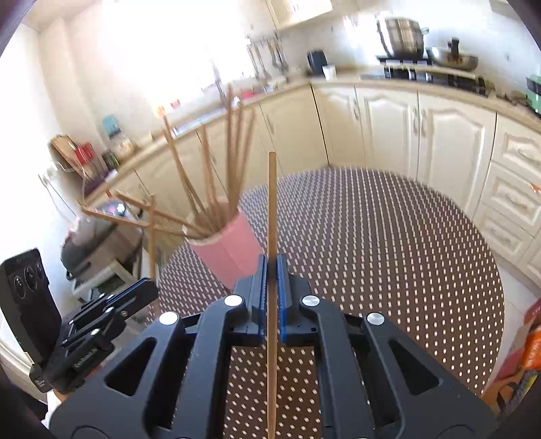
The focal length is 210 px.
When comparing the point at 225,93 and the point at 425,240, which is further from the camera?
the point at 225,93

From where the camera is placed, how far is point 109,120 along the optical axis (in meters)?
1.126

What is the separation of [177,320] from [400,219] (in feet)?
1.065

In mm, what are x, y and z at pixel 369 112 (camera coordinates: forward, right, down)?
(1015, 564, -553)

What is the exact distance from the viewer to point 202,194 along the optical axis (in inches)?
50.31

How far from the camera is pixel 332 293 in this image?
23.5cm

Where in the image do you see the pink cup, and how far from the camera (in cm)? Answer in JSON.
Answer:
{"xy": [230, 250], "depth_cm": 24.5}

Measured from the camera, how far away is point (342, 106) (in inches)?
46.20

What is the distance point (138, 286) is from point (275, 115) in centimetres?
132.2

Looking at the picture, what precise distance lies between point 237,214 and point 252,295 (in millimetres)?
169

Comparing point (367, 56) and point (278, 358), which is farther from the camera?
point (367, 56)

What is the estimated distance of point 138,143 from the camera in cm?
130.0

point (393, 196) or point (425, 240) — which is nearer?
point (425, 240)

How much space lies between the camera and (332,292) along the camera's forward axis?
237 mm

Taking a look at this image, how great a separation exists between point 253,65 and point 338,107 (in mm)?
946

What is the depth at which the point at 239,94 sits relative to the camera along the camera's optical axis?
1.493 metres

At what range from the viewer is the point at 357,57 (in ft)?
4.387

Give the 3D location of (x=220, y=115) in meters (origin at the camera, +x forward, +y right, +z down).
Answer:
(1.123, -0.300, -0.547)
